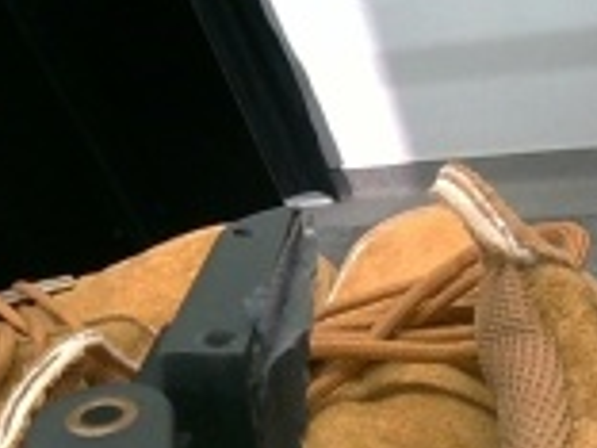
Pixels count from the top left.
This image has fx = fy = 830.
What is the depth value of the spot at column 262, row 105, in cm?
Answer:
156.6 cm from the camera.
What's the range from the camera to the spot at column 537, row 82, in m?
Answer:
The spot at column 537, row 82 sits about 1.639 m away.
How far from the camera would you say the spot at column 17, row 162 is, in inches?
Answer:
That's 56.5 in.
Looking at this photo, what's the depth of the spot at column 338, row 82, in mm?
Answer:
It's 1864 mm away.
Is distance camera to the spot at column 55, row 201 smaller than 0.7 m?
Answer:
No.
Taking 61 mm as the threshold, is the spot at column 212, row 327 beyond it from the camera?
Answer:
Yes.
